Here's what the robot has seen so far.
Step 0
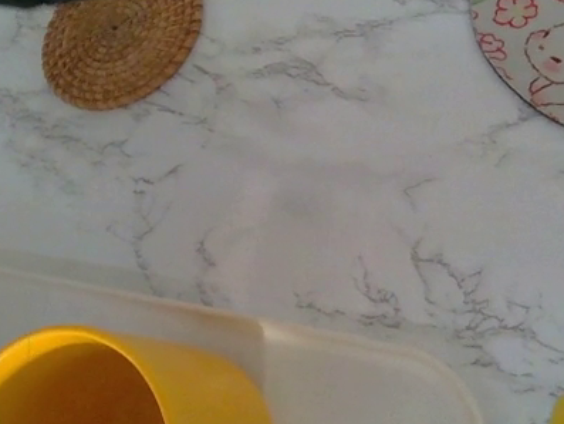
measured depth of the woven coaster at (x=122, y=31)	0.327 m
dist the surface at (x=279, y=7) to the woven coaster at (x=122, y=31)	0.095 m
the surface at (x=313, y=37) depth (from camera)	0.293 m
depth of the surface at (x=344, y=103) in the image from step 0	0.276 m
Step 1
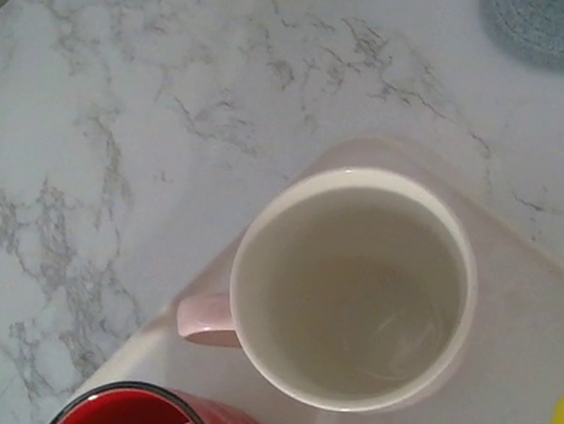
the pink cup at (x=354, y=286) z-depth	0.277 m
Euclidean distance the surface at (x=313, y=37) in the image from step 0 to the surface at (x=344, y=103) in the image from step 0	0.044 m
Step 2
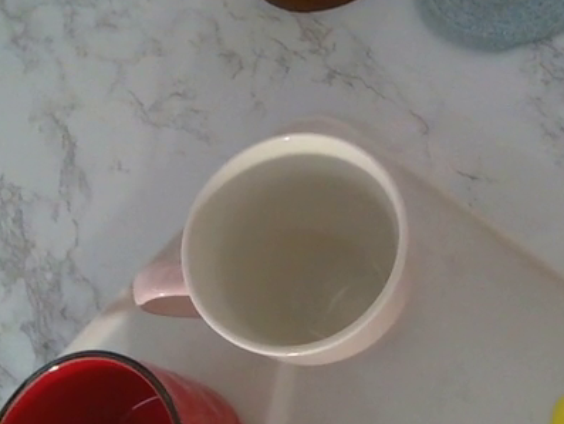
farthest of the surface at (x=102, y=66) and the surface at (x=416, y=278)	the surface at (x=102, y=66)
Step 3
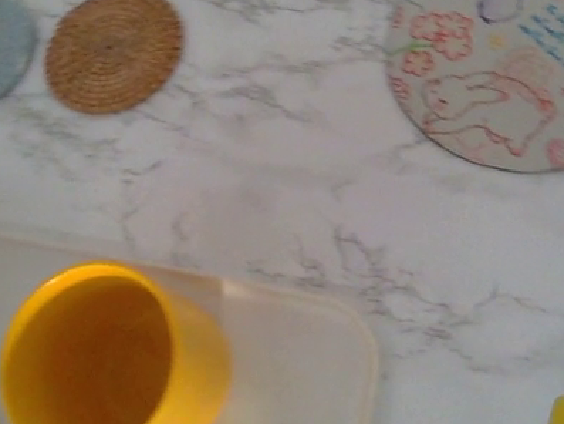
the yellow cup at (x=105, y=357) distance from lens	0.313 m
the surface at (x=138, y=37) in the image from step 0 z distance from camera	0.322 m
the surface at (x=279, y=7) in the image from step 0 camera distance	0.306 m
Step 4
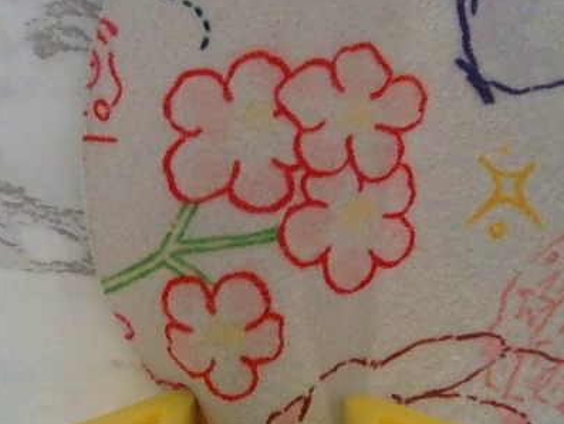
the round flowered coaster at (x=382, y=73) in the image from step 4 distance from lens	0.080 m
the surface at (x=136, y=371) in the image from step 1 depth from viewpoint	0.306 m
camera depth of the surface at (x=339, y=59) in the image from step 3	0.376 m
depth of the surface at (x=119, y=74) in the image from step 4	0.078 m
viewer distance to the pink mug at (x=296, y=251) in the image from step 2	0.276 m
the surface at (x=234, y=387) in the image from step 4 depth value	0.089 m
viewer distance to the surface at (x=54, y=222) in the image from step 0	0.303 m
